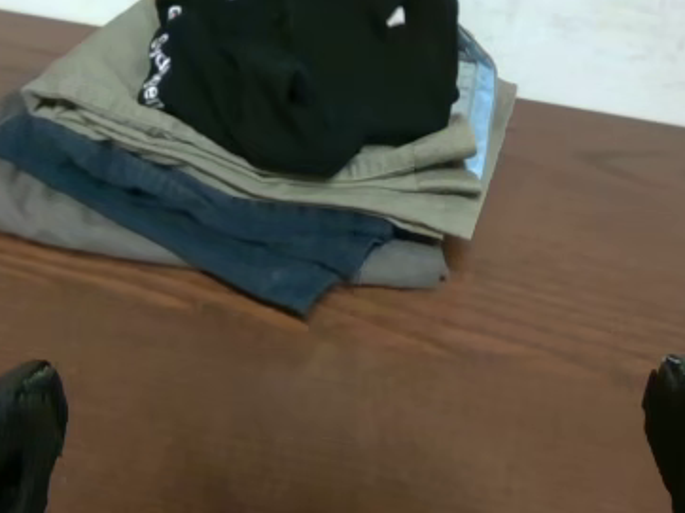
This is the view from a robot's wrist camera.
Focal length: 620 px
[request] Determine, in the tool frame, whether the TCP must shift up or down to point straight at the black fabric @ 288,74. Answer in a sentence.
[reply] For pointing at the black fabric @ 288,74, the required vertical shift in the gripper frame is down.
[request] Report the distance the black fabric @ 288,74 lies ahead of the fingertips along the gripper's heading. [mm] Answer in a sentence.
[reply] Along the tool axis, the black fabric @ 288,74 sits beyond the tool tip by 256 mm.
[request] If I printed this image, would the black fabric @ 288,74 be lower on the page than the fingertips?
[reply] No.
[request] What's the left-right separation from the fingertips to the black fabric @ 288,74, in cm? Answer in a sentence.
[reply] Taken left-right from the claw, the black fabric @ 288,74 is located 3.8 cm left.
